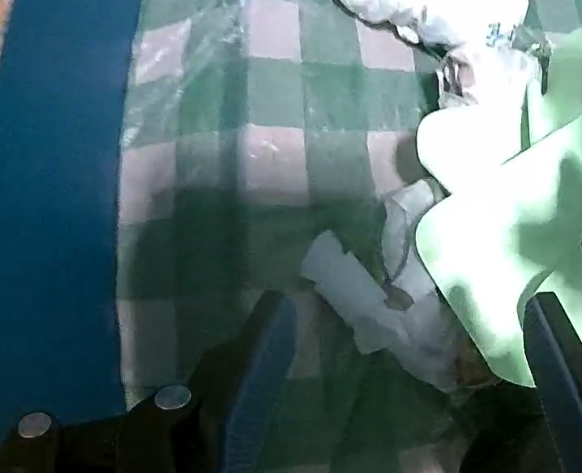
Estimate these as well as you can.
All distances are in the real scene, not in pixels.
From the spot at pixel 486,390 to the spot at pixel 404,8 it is 0.18 m.
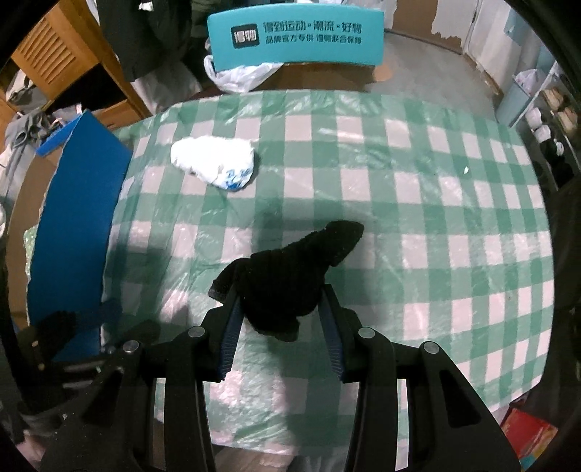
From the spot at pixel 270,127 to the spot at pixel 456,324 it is 0.30 m.
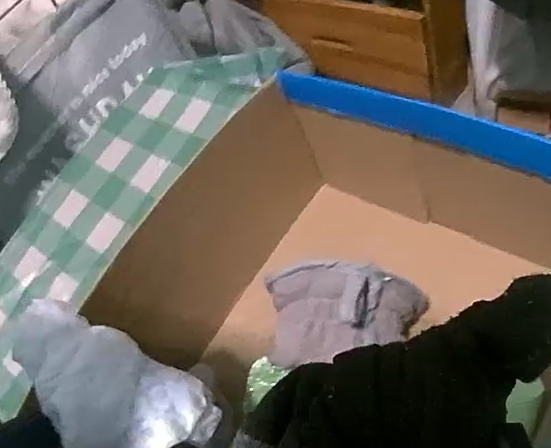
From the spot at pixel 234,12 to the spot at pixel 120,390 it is 0.89 m.
